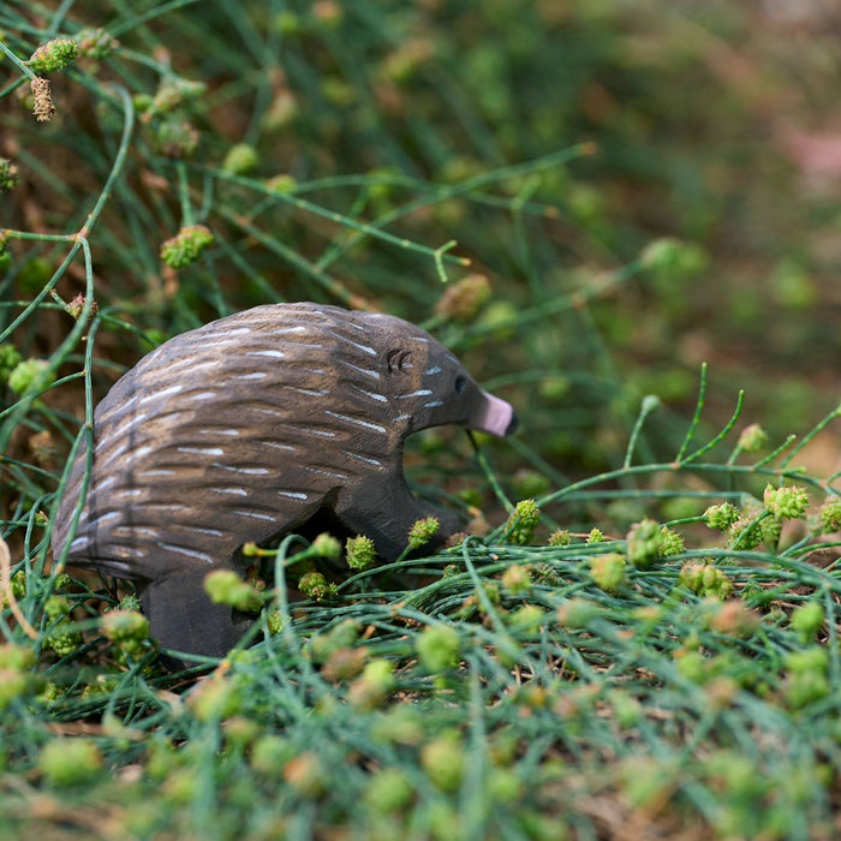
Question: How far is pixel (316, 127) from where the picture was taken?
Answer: 0.465 metres

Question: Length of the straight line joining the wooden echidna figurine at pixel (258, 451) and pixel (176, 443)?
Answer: 0.016 metres

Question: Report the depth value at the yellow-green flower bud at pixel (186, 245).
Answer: 0.329 metres

